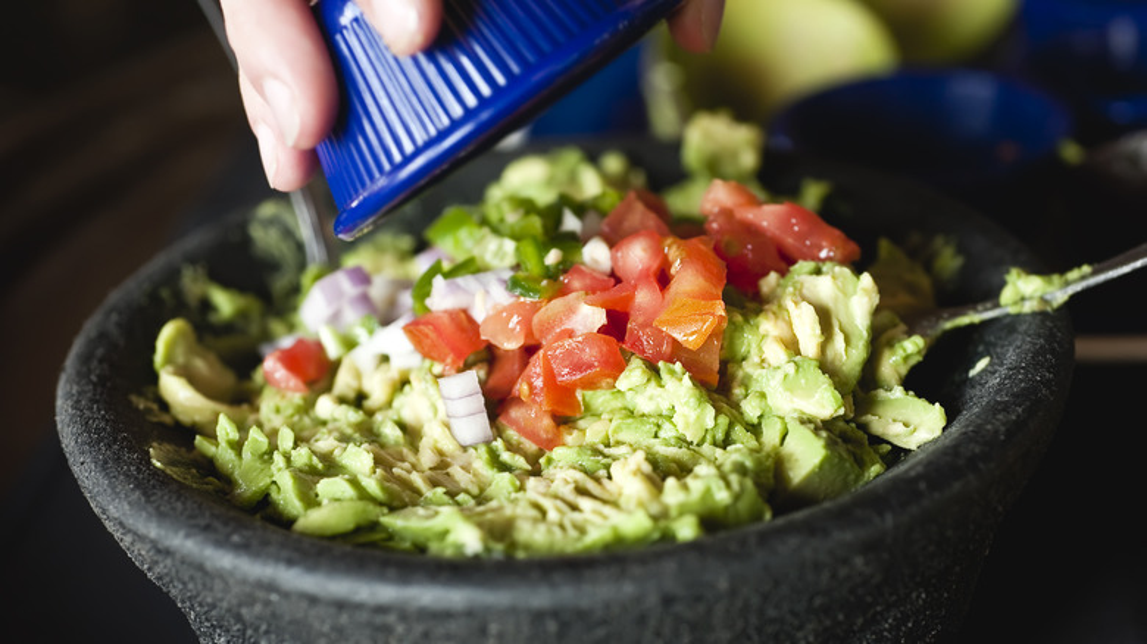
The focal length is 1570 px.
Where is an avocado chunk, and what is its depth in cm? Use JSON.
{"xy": [822, 462], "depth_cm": 25.5}
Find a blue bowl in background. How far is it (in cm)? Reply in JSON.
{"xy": [935, 131], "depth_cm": 42.5}
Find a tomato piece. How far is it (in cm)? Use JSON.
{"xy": [800, 233], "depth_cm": 29.9}
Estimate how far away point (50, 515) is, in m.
0.378
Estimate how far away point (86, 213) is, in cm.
54.1
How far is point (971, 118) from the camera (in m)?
0.422
